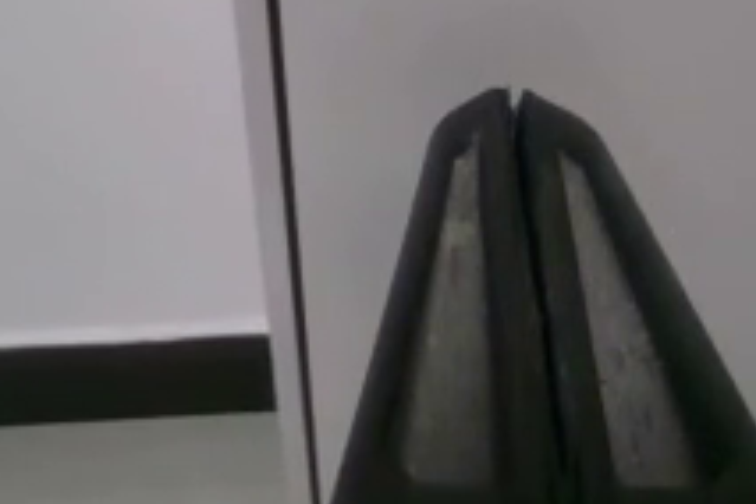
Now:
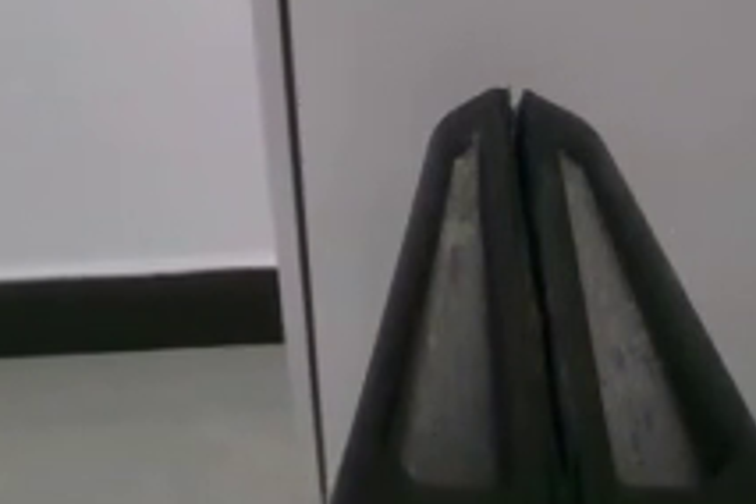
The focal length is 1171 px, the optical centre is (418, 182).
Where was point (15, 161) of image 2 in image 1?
out of view
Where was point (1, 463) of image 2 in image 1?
out of view
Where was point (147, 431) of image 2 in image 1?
out of view
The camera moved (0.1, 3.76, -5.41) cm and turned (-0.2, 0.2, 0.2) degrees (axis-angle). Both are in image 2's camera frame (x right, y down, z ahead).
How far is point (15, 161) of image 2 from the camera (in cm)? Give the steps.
Match in image 1: out of view, so can't triangulate
Depth by eye ≈ 73.6 cm
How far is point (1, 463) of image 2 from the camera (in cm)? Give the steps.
Match in image 1: out of view, so can't triangulate
Depth by eye ≈ 76.3 cm
